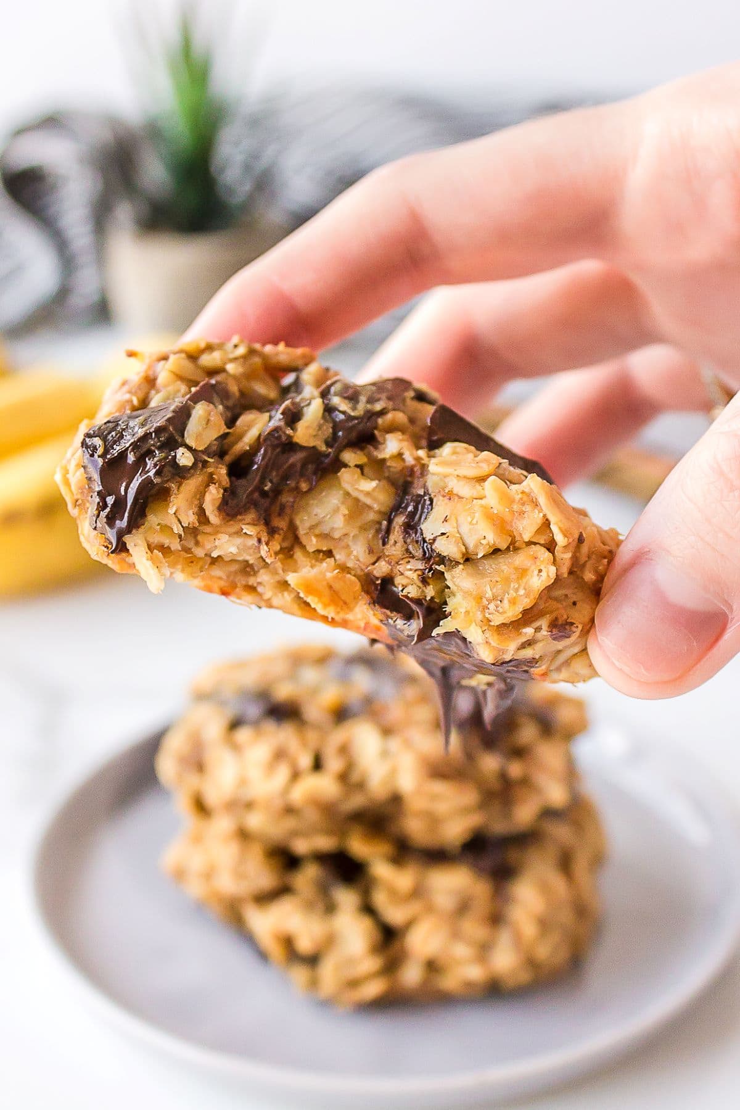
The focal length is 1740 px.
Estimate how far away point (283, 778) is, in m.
0.29
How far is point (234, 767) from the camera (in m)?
0.29
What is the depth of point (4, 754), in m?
0.38
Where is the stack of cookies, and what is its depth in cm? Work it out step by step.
Position in the image: (384, 826)
Endpoints: (161, 746), (597, 902)
Size in pixels = sqrt((597 - 161)**2 + (902 - 746)**2) = 463 px
Actual size ~ 7.8 cm
Depth = focal length * actual size / size in pixels = 1740 * 7.8 / 463 = 29.3 cm
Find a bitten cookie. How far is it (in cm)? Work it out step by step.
Position in the image: (338, 508)
Endpoints: (86, 424), (596, 597)
Size in pixels = sqrt((596 - 86)**2 + (597 - 424)**2) = 539 px
Actual size ~ 7.1 cm
Depth = focal length * actual size / size in pixels = 1740 * 7.1 / 539 = 22.9 cm
